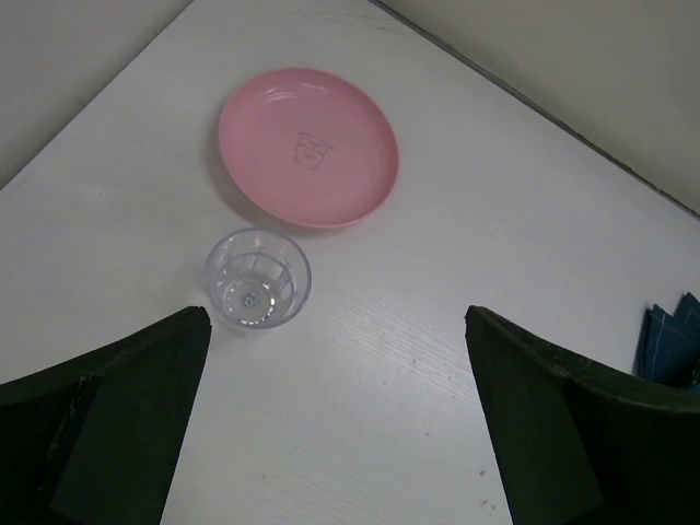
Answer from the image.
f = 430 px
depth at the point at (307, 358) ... 414mm.
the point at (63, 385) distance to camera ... 79mm.
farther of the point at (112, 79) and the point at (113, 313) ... The point at (112, 79).
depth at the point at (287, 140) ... 478mm.
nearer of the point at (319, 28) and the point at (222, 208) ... The point at (222, 208).
